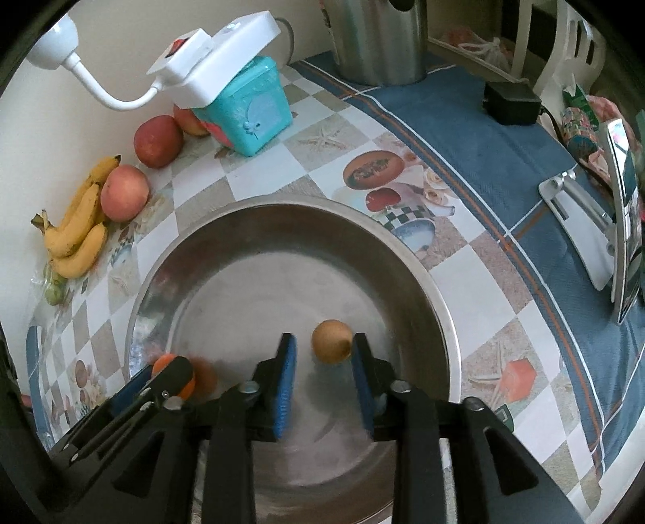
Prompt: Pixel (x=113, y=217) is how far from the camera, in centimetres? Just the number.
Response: 21.6

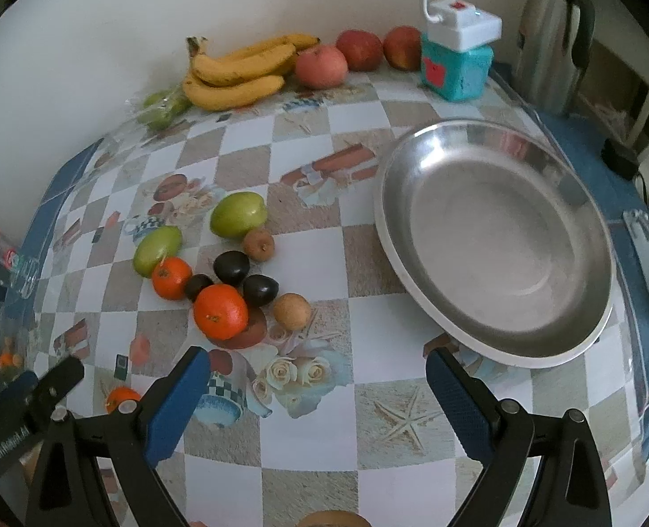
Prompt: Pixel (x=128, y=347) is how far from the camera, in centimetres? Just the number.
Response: 19.7

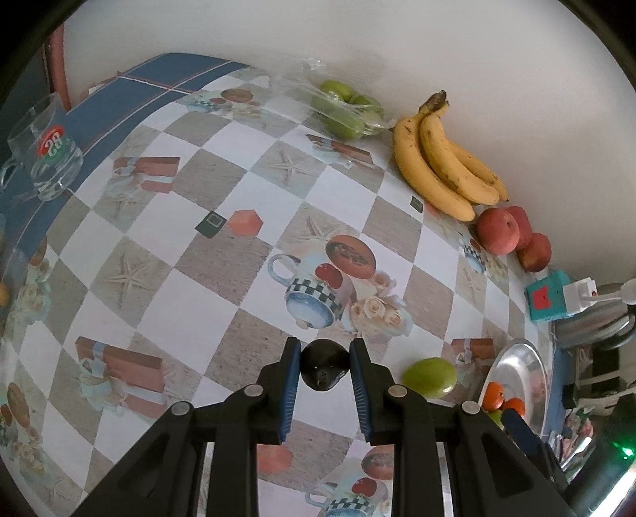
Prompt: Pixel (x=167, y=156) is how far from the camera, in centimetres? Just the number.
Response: 19.8

